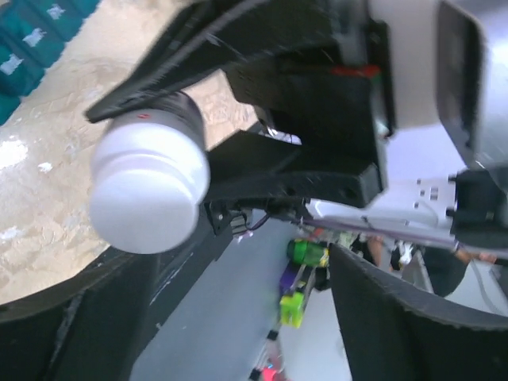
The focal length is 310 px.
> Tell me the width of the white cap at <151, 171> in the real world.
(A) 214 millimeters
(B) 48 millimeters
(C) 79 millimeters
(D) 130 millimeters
(B) 48 millimeters
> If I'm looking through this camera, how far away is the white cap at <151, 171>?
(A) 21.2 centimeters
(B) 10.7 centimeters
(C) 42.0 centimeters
(B) 10.7 centimeters
